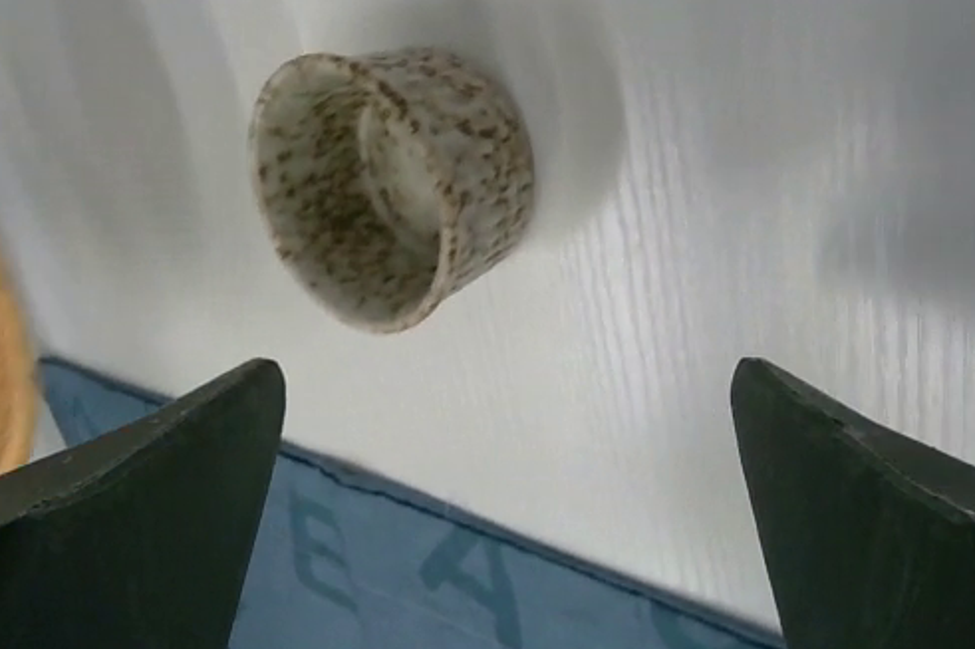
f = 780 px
To get my fingers lined up with the cup at pixel 392,157, which way and how far do I move sideways?
(a) right 0.035 meters
(b) left 0.035 meters
b
In the approach direction, what's the distance between the fingertips and the cup at pixel 392,157?
(a) 0.089 meters
(b) 0.049 meters
a
